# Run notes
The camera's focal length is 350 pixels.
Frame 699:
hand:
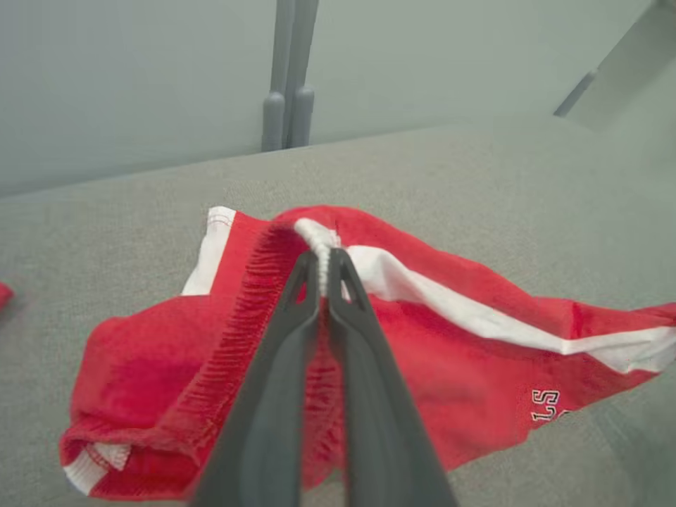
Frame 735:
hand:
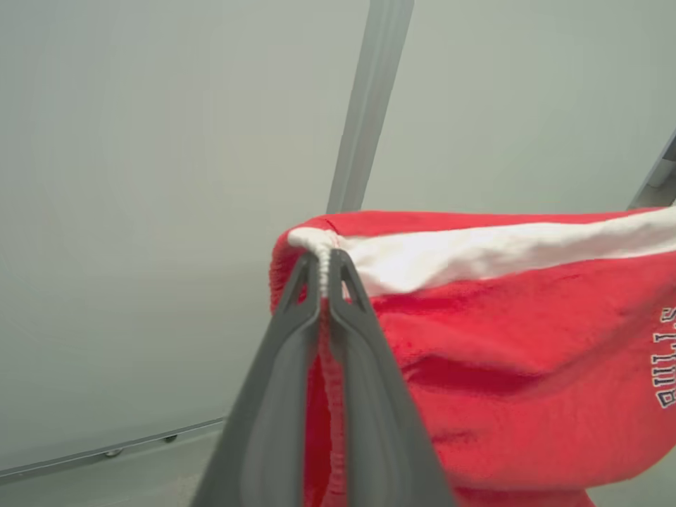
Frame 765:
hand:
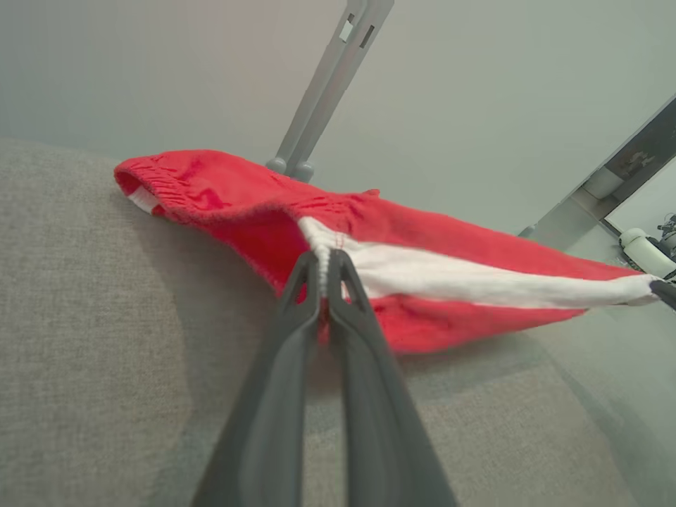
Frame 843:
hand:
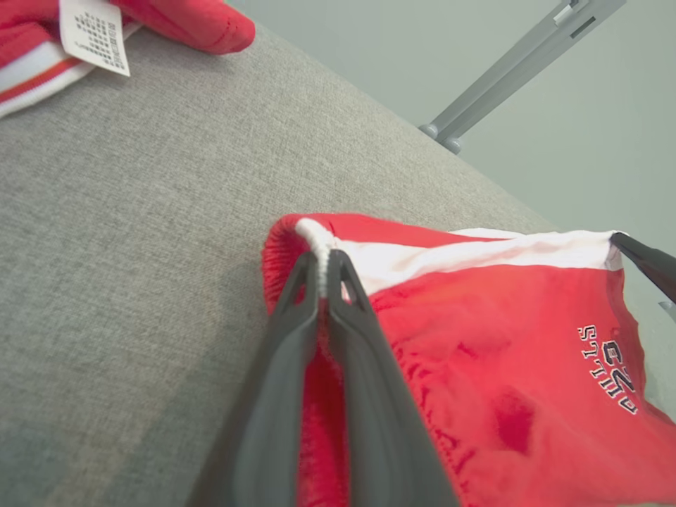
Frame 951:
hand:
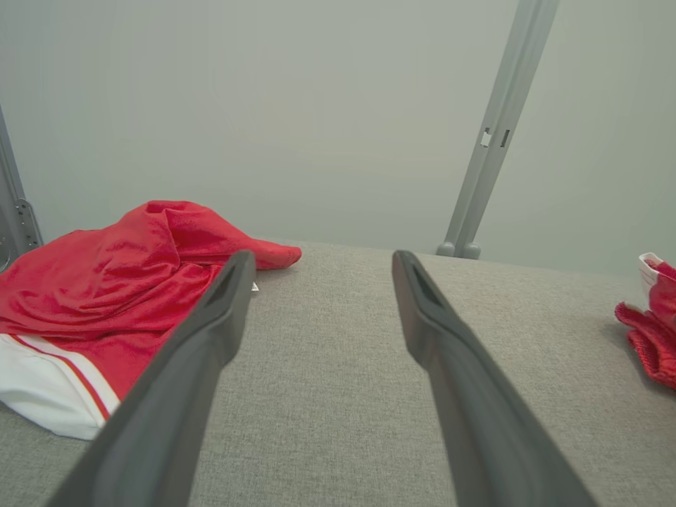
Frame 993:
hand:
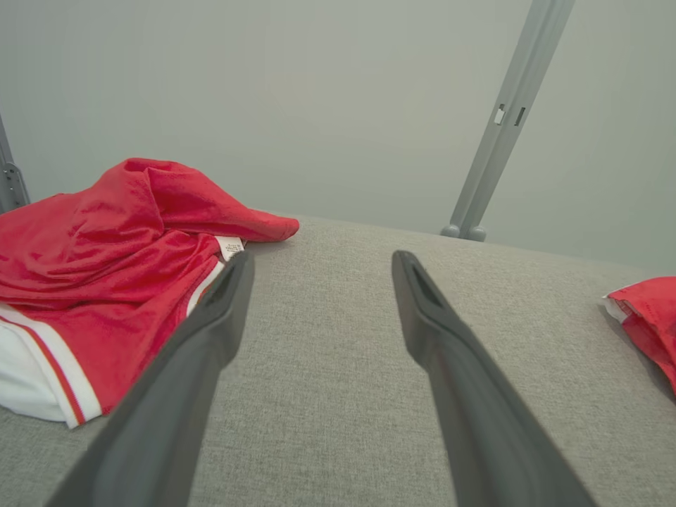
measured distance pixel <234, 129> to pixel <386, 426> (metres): 0.614
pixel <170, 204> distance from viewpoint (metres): 0.270
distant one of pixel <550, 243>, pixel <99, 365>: pixel <550, 243>
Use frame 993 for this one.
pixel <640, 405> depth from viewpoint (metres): 0.257
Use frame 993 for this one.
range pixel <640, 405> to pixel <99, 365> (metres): 0.366
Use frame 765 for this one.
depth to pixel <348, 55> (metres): 0.548
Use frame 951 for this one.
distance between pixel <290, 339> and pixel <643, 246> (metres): 0.958
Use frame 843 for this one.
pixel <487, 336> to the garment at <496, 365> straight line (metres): 0.017
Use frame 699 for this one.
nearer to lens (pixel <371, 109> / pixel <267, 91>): pixel <267, 91>
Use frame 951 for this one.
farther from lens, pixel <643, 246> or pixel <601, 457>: pixel <643, 246>
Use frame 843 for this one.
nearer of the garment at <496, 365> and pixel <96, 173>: pixel <96, 173>
